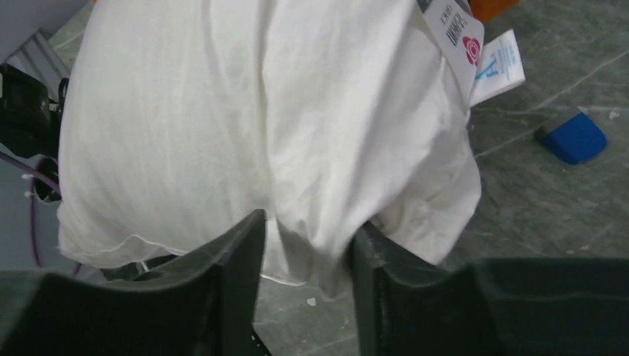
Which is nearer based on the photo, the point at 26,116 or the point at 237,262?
the point at 237,262

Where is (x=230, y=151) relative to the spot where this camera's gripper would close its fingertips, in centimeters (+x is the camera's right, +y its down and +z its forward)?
(-3.8, -3.1, 0.8)

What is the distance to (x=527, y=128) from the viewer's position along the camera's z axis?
0.359 metres

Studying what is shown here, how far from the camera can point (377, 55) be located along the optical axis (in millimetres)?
125

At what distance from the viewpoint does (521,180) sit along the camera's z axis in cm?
34.7

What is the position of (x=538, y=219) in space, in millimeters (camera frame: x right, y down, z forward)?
(228, 44, 333)

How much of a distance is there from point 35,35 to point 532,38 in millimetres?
832

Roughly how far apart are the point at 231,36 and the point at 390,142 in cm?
8.7

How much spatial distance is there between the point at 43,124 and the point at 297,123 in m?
0.432

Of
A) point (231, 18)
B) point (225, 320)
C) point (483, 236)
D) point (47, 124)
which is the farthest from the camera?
point (47, 124)

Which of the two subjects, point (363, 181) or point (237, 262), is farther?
point (363, 181)

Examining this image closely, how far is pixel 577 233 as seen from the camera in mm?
321

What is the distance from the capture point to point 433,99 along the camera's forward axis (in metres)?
0.134

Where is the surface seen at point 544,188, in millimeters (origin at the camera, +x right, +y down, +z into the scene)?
(239, 12, 339)

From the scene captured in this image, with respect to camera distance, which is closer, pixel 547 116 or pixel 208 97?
pixel 208 97

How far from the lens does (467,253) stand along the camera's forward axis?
0.340 metres

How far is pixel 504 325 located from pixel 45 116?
531mm

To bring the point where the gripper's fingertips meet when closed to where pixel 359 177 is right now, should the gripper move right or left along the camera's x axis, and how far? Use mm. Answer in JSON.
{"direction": "right", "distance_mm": 20}

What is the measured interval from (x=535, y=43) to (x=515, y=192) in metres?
0.188

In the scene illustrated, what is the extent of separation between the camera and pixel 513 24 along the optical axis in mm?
396

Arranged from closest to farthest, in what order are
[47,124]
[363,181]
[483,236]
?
[363,181], [483,236], [47,124]

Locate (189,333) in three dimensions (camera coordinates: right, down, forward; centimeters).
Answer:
(-2.6, 3.1, 6.4)

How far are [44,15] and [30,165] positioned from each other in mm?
306

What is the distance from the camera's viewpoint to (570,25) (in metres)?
0.379

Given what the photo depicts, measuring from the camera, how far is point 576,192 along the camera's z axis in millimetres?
332

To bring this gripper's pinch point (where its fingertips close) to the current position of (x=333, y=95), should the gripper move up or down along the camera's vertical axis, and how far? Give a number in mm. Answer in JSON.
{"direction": "up", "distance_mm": 51}

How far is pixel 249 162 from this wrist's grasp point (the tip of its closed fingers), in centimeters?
3.8
